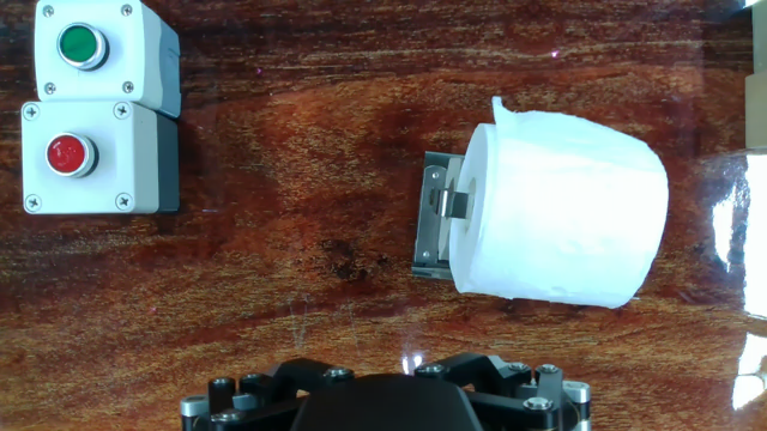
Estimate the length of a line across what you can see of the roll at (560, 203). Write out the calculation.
Real span ≈ 12.7 cm
Edge pixels: (537, 298), (582, 119)
Span in pixels = √((582 - 537)² + (298 - 119)²) = 185 px
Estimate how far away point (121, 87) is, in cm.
36.6
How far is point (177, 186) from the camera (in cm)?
43.9
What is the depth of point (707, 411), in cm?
45.5
